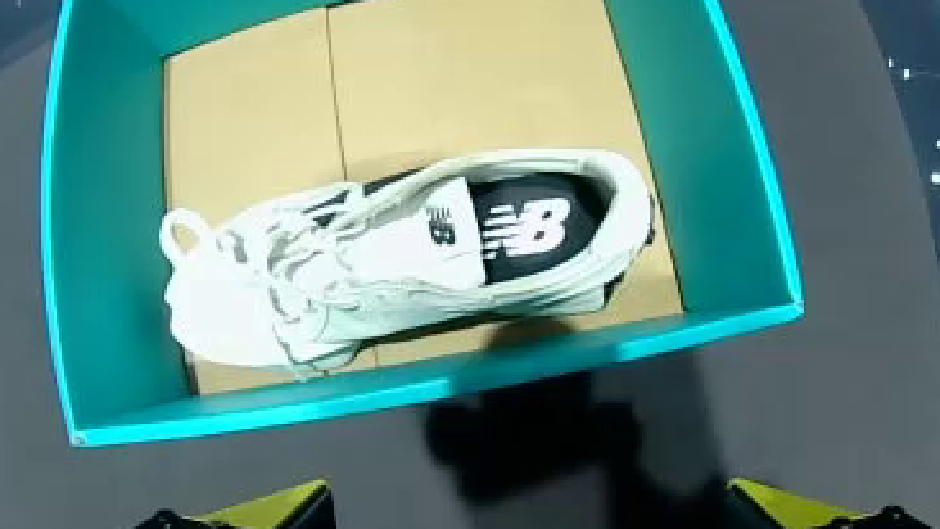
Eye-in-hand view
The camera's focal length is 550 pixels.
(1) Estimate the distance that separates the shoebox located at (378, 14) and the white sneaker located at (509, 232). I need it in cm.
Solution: 20.8 cm
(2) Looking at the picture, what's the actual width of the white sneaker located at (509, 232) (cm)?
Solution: 7.2 cm
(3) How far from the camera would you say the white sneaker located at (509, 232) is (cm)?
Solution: 30.6 cm
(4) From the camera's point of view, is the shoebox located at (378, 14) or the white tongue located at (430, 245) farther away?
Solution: the shoebox
